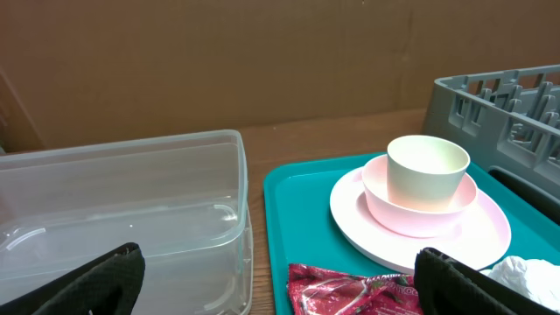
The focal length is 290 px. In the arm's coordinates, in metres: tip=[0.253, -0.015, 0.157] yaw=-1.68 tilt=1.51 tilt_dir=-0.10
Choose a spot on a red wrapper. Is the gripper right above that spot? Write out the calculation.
Red wrapper: pixel (325, 291)
Going straight down, the gripper lands: below the image
Gap right in the image ≈ 0.030 m
Gap up in the image ≈ 0.090 m
Image right, in the arm's axes = (cos(yaw), sin(yaw)) = (cos(-1.68), sin(-1.68)) = (-0.109, -0.994)
Image up, in the arm's axes = (-sin(yaw), cos(yaw)) = (0.994, -0.109)
Move = gap right · image right + gap up · image up = 0.030 · (-0.109, -0.994) + 0.090 · (0.994, -0.109) = (0.086, -0.040) m
Target = tip + move = (0.253, -0.015) + (0.086, -0.040) = (0.339, -0.055) m
Length of the move = √(0.086² + (-0.040)²) = 0.095 m
Lined up (within 0.02 m)? 0.095 ≥ 0.02, so no
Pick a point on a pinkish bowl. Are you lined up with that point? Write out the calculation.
Pinkish bowl: pixel (416, 223)
Going straight down, the gripper lands: below the image
Gap right in the image ≈ 0.129 m
Gap up in the image ≈ 0.148 m
Image right, in the arm's axes = (cos(yaw), sin(yaw)) = (cos(-1.68), sin(-1.68)) = (-0.109, -0.994)
Image up, in the arm's axes = (-sin(yaw), cos(yaw)) = (0.994, -0.109)
Move = gap right · image right + gap up · image up = 0.129 · (-0.109, -0.994) + 0.148 · (0.994, -0.109) = (0.133, -0.144) m
Target = tip + move = (0.253, -0.015) + (0.133, -0.144) = (0.386, -0.159) m
Length of the move = √(0.133² + (-0.144)²) = 0.196 m
Lined up (within 0.02 m)? 0.196 ≥ 0.02, so no
